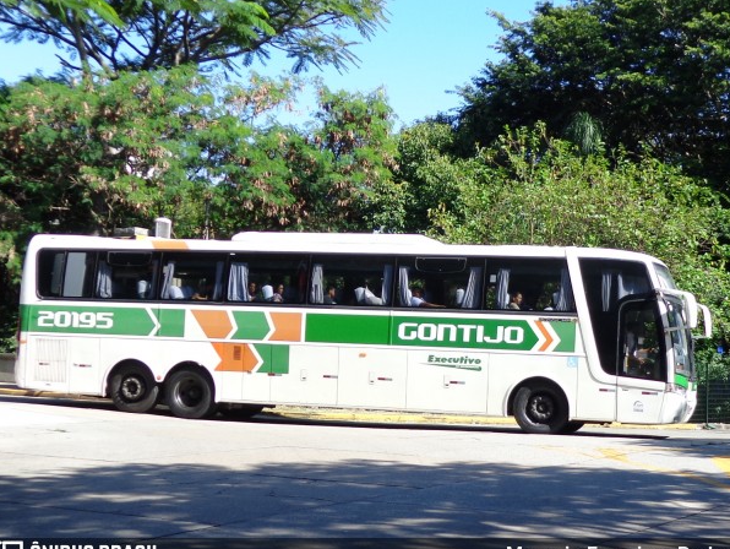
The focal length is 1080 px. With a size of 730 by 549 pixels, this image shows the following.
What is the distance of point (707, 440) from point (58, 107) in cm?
1795

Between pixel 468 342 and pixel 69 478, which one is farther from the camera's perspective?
pixel 468 342

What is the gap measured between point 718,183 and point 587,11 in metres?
7.96

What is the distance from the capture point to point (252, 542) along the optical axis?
26.7ft

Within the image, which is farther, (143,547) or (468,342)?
(468,342)

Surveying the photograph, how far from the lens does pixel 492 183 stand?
103 ft

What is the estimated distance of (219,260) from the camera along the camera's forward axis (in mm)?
21056

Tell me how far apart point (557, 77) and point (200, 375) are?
22104 millimetres

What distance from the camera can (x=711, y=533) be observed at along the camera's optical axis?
8970 mm

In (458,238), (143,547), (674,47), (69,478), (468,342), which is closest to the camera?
(143,547)

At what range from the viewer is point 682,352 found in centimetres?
1923

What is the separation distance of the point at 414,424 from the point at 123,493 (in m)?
12.8

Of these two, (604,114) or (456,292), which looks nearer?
(456,292)

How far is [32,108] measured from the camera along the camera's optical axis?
27849mm

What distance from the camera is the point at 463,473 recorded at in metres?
12.6

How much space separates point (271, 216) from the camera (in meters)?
31.0

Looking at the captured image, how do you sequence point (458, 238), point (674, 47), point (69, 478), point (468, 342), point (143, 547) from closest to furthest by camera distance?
point (143, 547), point (69, 478), point (468, 342), point (458, 238), point (674, 47)

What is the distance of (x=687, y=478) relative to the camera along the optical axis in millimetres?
12638

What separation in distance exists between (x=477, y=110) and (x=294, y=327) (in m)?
20.7

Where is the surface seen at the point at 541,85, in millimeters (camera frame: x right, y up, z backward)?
(6366, 6806, -38849)

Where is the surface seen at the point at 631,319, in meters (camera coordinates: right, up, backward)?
(4.69, -0.79, -18.97)

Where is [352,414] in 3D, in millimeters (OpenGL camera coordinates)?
(-283, -3087, -23729)

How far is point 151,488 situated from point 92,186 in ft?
58.2
